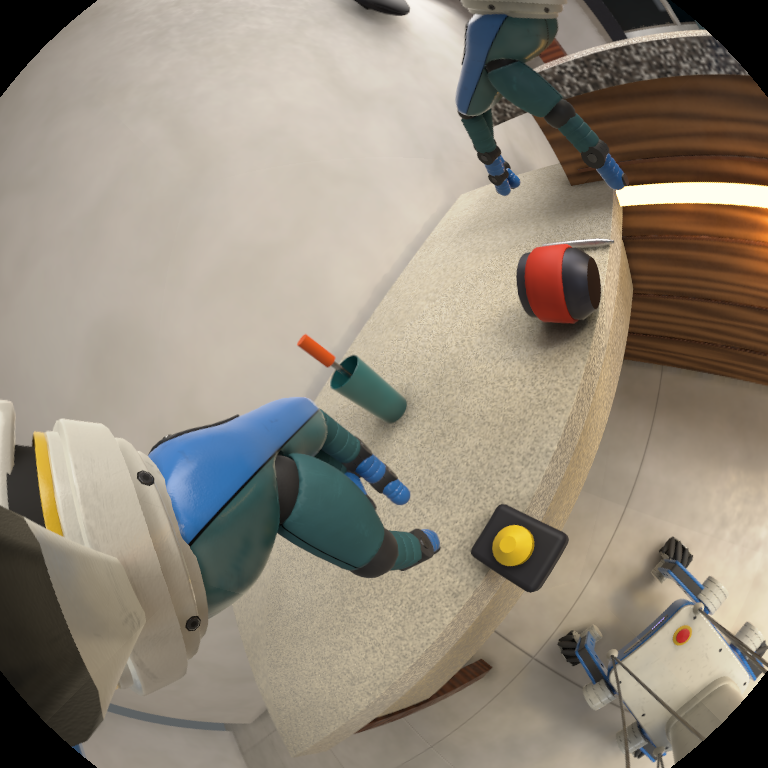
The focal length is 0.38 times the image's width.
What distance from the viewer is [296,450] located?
95mm

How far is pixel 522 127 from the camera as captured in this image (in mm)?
1287

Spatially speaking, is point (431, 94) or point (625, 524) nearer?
point (625, 524)

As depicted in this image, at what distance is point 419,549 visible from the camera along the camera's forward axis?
115 millimetres

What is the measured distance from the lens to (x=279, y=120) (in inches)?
24.10

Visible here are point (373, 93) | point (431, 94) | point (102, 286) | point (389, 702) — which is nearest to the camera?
point (389, 702)

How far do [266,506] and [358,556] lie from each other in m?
0.04

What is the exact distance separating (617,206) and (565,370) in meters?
0.49

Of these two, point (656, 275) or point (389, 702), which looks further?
point (656, 275)

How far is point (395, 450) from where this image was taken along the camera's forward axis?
476mm

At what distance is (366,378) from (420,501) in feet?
0.67

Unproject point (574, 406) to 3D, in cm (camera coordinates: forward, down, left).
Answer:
(30.3, 2.8, -23.6)

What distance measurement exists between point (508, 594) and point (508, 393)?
1.297ft

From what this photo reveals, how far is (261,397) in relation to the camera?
2.543 ft

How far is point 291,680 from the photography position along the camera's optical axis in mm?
296

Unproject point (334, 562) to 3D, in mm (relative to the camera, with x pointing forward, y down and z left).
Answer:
(85, 61, 17)

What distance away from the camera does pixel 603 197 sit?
16.31 inches

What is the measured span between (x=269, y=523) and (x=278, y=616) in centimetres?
57.9

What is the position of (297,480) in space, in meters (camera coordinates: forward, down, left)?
(0.080, 0.029, 0.026)

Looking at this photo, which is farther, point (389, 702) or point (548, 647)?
point (548, 647)

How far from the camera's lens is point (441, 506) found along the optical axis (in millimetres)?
355

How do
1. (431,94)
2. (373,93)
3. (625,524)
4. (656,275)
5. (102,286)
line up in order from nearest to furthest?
(102,286) < (656,275) < (625,524) < (373,93) < (431,94)

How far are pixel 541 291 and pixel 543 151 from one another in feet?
7.37
